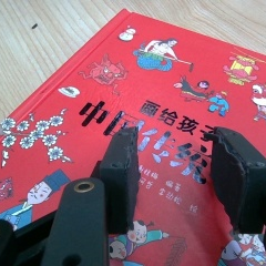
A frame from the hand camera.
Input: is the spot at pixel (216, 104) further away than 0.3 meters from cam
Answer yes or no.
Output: no
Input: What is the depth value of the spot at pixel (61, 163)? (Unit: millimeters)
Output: 118 millimeters from the camera.
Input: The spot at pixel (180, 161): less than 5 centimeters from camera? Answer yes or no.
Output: no
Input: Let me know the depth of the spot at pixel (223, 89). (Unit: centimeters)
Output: It's about 13.3 centimeters away.
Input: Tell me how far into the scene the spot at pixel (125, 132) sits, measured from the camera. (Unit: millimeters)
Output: That's 89 millimeters.
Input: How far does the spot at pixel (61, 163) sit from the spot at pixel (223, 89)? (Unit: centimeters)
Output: I get 9.5 centimeters.
